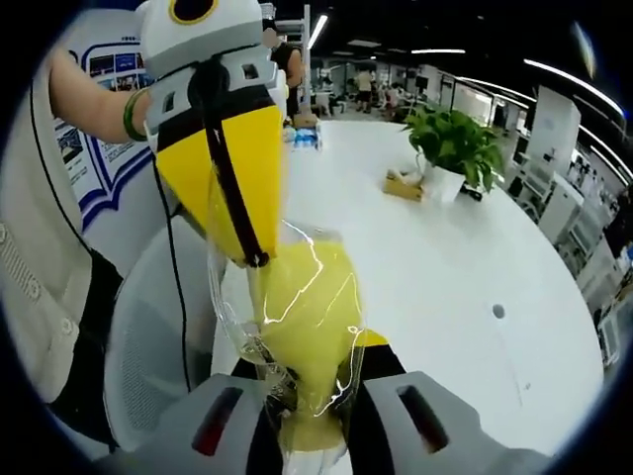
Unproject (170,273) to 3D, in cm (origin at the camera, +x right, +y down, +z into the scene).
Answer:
(-27.4, 7.3, 31.3)

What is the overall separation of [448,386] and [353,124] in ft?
5.492

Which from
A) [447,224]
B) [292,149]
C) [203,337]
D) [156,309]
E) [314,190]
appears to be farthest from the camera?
[292,149]

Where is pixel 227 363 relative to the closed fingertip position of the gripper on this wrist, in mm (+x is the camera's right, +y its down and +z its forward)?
(-165, 166, 155)

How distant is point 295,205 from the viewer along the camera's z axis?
61.6 centimetres

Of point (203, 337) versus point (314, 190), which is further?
point (314, 190)

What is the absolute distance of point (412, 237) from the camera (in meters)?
0.508

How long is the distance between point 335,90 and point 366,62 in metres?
1.221

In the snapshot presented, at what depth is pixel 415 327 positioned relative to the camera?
12.95 inches

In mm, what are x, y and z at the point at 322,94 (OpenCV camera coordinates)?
(128, -3645, 4572)

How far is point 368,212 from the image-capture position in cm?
58.8

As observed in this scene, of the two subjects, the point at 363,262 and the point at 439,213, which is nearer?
the point at 363,262

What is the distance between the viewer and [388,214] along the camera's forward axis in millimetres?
581

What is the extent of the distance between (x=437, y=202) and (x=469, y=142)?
244mm

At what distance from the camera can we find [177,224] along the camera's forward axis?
13.77 inches

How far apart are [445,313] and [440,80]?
625.4 centimetres

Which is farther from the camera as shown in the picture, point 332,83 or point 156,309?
point 332,83

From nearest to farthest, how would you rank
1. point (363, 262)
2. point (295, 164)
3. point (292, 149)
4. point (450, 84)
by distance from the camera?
point (363, 262), point (295, 164), point (292, 149), point (450, 84)

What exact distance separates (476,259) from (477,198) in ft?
1.208

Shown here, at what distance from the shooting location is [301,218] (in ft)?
1.877

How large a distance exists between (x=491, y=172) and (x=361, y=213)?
0.463 metres

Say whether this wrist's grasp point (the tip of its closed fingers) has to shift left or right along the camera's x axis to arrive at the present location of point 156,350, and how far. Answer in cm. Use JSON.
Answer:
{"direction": "left", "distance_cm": 28.6}

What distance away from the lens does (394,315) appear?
351 mm

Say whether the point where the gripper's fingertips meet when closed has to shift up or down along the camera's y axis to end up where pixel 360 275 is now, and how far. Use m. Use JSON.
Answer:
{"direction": "down", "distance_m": 0.031}

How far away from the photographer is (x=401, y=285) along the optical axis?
15.77 inches

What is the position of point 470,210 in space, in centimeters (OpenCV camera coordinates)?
(54.7, -8.6, 60.3)

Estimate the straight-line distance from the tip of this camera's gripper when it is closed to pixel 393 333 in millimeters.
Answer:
261
